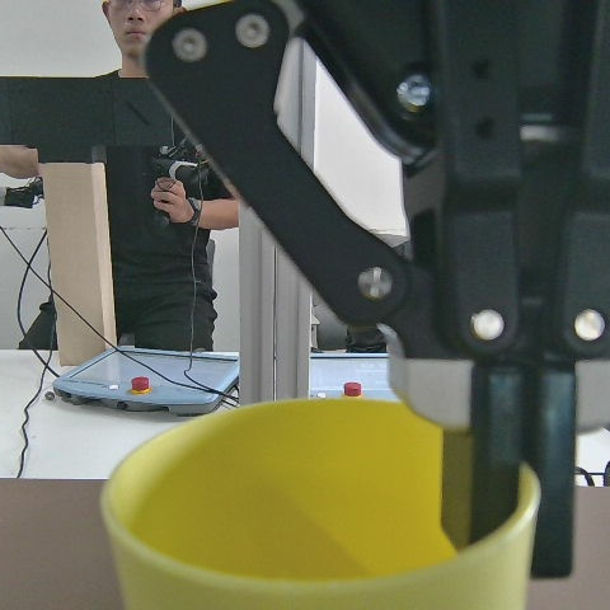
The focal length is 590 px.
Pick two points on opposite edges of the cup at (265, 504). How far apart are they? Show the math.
Real span ~ 7.6 cm
Edges: (101, 504), (536, 504)
Span in pixels = 536 - 101 = 435 px
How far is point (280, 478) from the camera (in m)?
0.149
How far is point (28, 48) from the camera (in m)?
2.230
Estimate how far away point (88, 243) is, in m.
1.127
